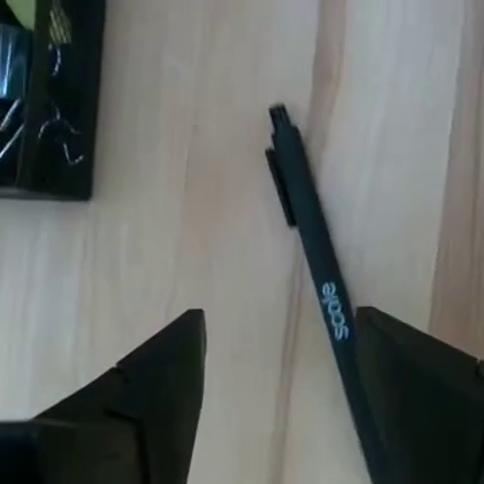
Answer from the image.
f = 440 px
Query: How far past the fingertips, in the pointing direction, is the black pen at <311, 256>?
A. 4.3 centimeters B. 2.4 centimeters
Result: A.
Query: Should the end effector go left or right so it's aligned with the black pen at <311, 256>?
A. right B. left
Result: A.
